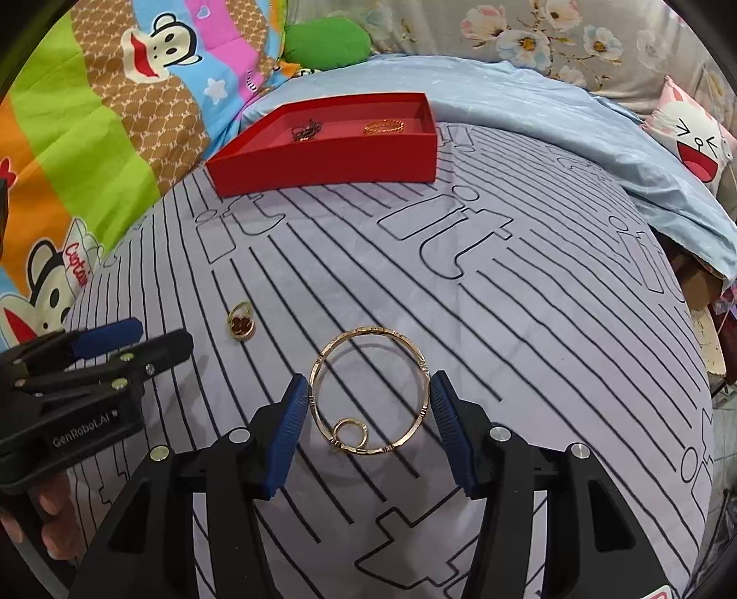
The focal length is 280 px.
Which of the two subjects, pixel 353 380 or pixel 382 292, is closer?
pixel 353 380

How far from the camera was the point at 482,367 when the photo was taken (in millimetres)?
141

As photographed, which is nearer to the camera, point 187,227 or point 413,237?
point 413,237

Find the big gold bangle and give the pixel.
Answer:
[371, 392]

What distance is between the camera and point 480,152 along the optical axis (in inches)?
11.52

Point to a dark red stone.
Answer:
[241,323]

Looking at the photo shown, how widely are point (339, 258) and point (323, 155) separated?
11.5 centimetres

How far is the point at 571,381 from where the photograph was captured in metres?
0.13

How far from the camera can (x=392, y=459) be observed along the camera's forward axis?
11.9cm

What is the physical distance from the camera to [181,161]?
1.149ft

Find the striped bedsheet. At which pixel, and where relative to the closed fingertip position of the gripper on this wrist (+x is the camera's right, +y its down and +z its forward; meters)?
[530, 323], offset (0.096, -0.029, 0.023)

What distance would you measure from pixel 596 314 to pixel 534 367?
0.235 feet

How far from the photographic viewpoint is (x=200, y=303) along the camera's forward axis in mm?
189

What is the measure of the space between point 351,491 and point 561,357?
133mm

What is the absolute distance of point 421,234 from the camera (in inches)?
8.06

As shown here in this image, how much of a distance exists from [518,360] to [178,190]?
456 millimetres

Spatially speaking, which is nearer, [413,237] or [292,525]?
[292,525]

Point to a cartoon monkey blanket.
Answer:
(92, 138)

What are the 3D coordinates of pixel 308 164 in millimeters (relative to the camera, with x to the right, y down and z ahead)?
(-58, -139, 243)

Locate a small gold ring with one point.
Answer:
(351, 434)

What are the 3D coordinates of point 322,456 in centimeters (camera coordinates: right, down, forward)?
(-2.2, 7.0, 12.3)

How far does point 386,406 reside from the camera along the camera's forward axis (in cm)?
13.5
